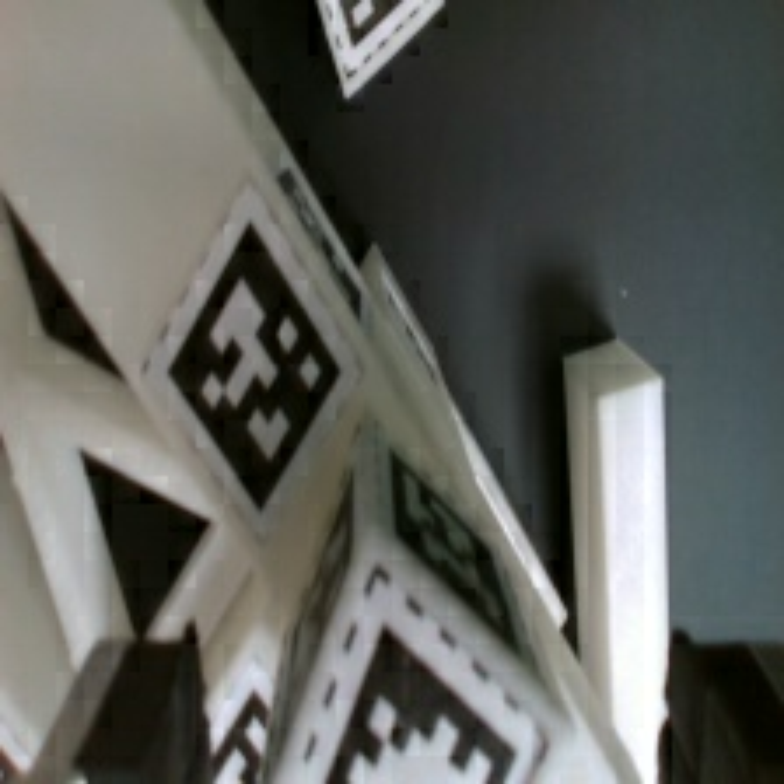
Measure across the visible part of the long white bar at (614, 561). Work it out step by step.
True span ~ 3.3 cm
Endpoints: (574, 563), (665, 560)
Span in pixels = sqrt((665 - 574)**2 + (563 - 560)**2) = 91 px
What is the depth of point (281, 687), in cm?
8.2
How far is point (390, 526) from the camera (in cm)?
6.9
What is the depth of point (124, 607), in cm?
12.0
